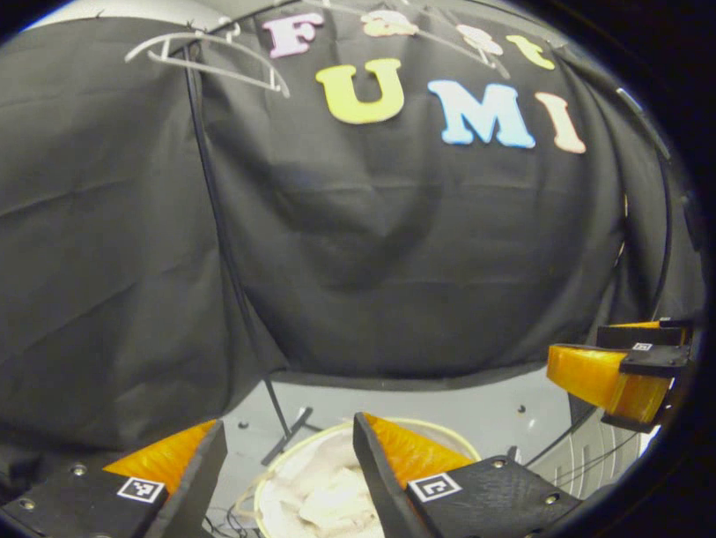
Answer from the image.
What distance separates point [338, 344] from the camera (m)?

0.718

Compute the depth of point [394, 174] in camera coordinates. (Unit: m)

0.583

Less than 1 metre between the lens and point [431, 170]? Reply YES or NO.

YES

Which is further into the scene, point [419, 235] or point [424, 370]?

point [424, 370]

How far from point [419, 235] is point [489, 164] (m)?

0.256

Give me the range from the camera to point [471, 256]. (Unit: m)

0.613

